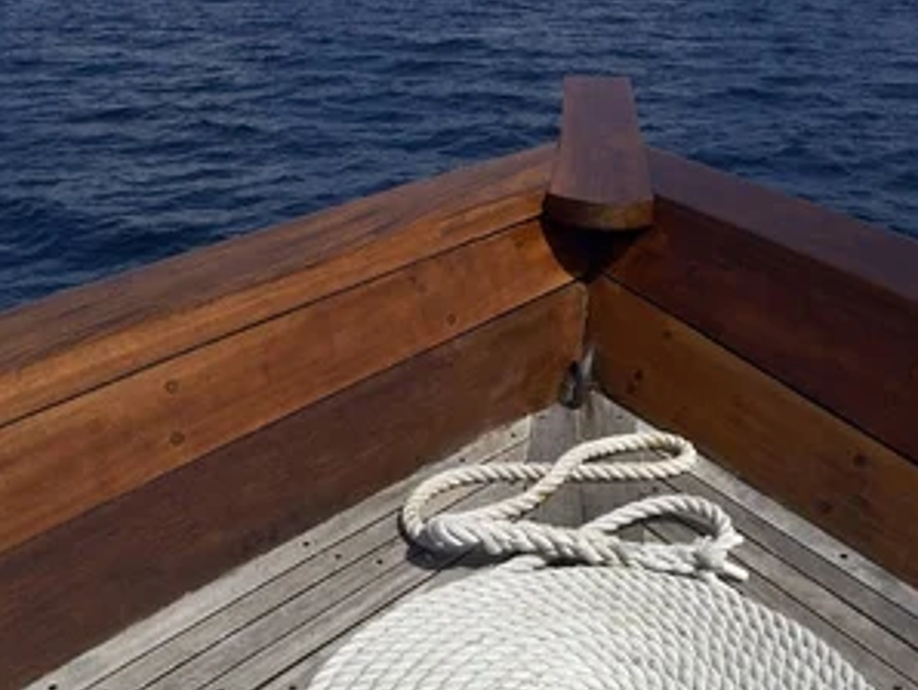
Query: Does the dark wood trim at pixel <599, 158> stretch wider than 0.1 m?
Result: Yes.
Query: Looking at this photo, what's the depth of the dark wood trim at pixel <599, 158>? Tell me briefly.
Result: 2.33 m from the camera.
